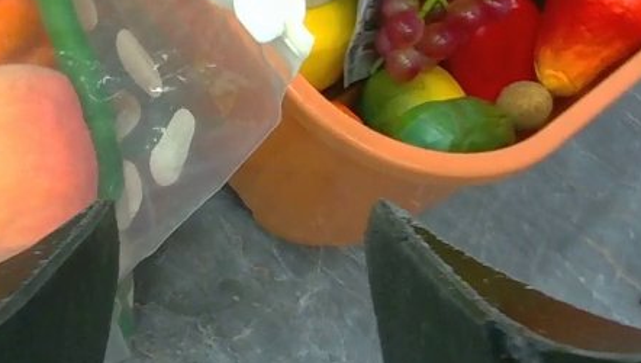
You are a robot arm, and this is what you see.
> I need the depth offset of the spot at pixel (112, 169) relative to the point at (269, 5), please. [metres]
0.076 m
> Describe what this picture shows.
Two dark gripper fingers reach over a grey, stone-patterned surface toward an orange container of colorful fruits and vegetables, with a translucent bag holding more produce on the left.
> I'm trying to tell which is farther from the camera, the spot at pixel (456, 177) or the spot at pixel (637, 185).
the spot at pixel (637, 185)
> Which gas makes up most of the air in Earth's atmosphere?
Nitrogen makes up most of the air in Earth's atmosphere.
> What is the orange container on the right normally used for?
Holding or carrying things
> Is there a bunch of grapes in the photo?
Yes, a bunch of reddish-purple grapes is near the top.
